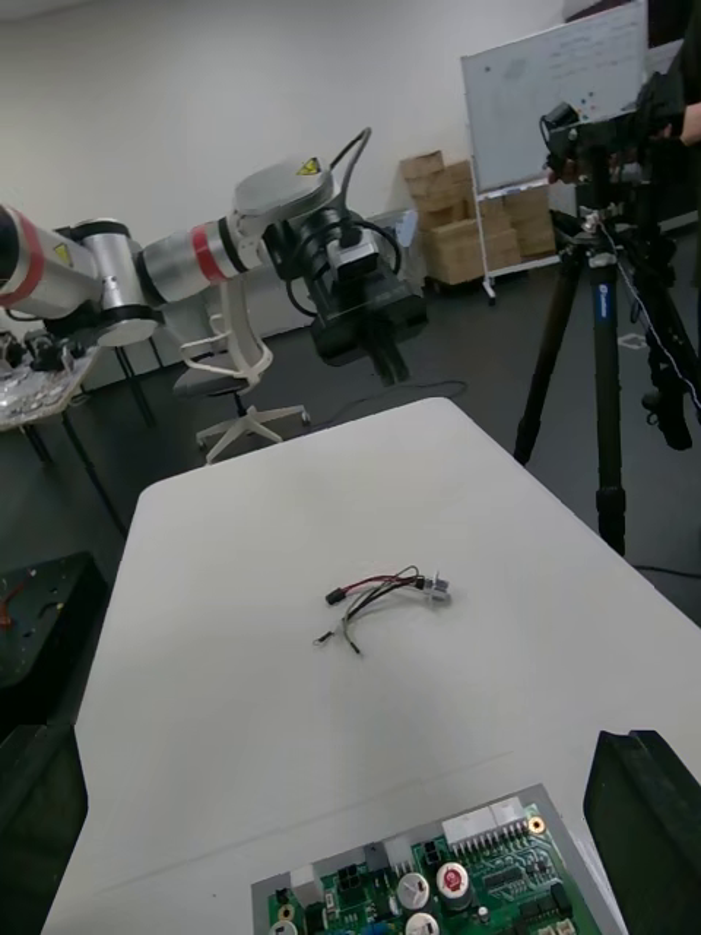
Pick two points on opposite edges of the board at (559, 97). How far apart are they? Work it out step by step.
Actual span ≈ 111.9 cm
Edge pixels: (471, 127), (645, 69)
Apparent span = sqrt((645 - 471)^2 + (127 - 69)^2) = 183 px
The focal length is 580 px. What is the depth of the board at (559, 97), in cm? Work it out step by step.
Distance from the camera = focal length * actual span / apparent span = 580 * 111.9 / 183 = 354.7 cm
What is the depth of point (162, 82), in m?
3.994
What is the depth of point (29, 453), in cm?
392.6
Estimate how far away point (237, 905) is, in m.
0.486
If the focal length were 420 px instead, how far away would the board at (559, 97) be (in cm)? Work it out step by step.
Distance from the camera = focal length * actual span / apparent span = 420 * 111.9 / 183 = 256.8 cm
